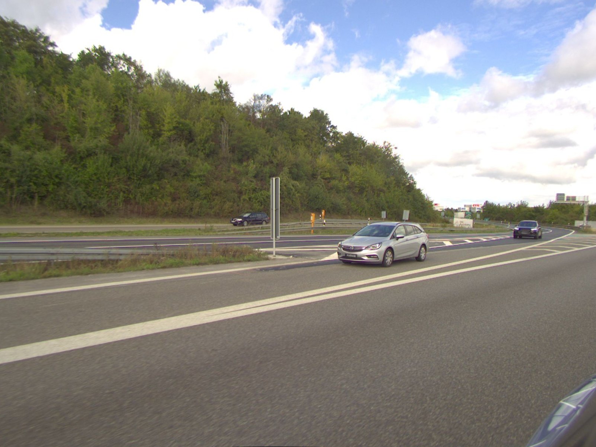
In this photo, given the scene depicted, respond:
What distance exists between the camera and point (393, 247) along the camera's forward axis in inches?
494

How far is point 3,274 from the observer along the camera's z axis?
834 centimetres

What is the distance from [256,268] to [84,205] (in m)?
29.4

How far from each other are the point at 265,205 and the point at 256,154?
38.4 feet

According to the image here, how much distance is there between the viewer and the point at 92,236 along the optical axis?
21666mm

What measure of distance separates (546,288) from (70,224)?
3178 centimetres

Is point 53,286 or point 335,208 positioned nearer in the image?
point 53,286

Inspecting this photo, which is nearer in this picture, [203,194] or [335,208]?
[203,194]

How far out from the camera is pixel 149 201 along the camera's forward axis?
128 ft

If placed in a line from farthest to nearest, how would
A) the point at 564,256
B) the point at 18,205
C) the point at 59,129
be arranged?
the point at 59,129
the point at 18,205
the point at 564,256

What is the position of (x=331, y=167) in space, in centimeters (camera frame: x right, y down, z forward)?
(631, -1017, 7071)

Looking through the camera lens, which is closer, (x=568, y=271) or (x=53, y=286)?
(x=53, y=286)

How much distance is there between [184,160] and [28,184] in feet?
58.0

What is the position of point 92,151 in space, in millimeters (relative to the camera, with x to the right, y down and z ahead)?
(-21086, -7144, 36664)

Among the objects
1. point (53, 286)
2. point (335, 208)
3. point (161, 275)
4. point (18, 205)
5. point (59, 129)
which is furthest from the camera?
point (335, 208)

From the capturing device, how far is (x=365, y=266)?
12.2 metres

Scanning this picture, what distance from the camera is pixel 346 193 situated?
72.1 metres

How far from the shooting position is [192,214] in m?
41.5

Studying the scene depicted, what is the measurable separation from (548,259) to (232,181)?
131 feet

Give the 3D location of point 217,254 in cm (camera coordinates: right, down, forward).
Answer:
(-315, 116, 1429)

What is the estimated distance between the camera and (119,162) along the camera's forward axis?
39450mm

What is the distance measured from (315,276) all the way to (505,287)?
4382 millimetres

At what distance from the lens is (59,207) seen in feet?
105
